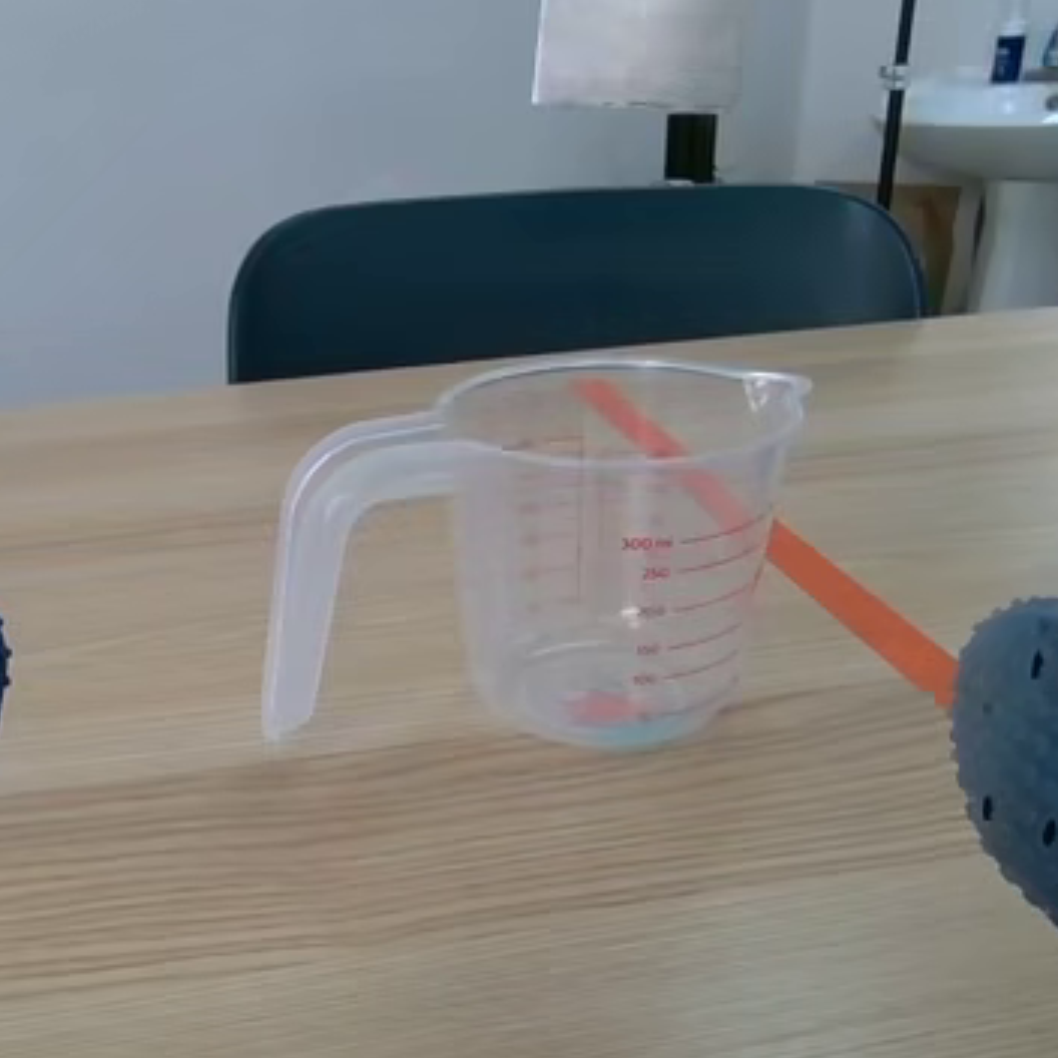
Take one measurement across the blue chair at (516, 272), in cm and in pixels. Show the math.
Physical span ≈ 42.9 cm
Opposite edges: (228, 300), (905, 235)
Span in pixels = sqrt((905 - 228)^2 + (300 - 235)^2) = 680 px
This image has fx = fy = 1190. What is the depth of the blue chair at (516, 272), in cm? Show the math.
Distance from the camera = focal length * physical span / span in pixels = 1190 * 42.9 / 680 = 75.1 cm
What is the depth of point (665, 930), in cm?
26.0
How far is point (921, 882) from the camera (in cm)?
26.8
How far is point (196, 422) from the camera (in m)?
0.619
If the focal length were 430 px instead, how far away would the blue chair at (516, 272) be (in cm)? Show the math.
Distance from the camera = focal length * physical span / span in pixels = 430 * 42.9 / 680 = 27.1 cm
